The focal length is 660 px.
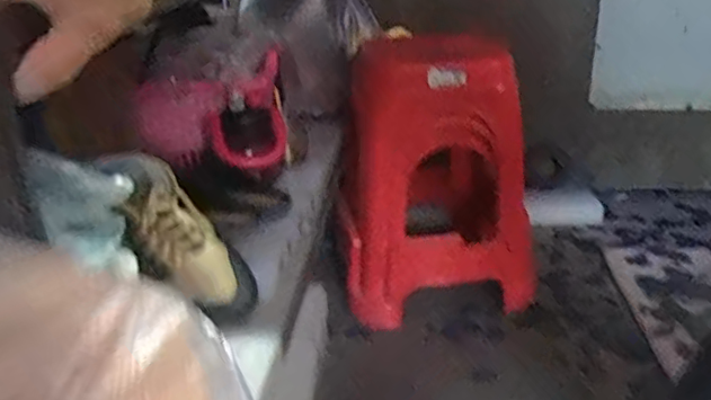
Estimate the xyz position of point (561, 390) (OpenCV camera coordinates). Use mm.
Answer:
(375, 347, 1170)

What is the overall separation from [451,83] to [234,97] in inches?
14.71

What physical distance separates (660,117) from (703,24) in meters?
0.26

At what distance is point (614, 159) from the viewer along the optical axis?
1.67 metres

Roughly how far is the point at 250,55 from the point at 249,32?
0.06 m

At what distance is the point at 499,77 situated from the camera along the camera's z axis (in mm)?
1217

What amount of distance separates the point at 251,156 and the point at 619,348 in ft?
2.54

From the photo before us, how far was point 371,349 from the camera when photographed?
48.80 inches

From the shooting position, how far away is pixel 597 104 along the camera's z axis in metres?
1.58

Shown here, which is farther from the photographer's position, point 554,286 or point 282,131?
point 554,286

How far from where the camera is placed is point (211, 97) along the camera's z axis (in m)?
1.25

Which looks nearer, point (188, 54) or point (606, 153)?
point (188, 54)

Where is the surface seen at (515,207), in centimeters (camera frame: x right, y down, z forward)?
(32.4, 1.6, 130.6)

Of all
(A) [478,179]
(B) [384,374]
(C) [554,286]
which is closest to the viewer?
(B) [384,374]

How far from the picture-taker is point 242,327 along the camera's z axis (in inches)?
33.45

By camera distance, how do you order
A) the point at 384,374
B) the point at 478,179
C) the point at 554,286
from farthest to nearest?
the point at 478,179
the point at 554,286
the point at 384,374

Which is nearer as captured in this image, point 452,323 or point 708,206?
point 452,323

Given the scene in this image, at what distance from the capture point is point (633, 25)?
1.55 meters

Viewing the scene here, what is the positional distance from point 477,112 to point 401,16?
36.5 centimetres

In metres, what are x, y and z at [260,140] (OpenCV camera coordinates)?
(-0.161, -0.103, 1.156)

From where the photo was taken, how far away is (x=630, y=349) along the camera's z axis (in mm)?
1219

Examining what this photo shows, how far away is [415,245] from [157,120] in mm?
517

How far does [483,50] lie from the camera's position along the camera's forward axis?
120.7 cm
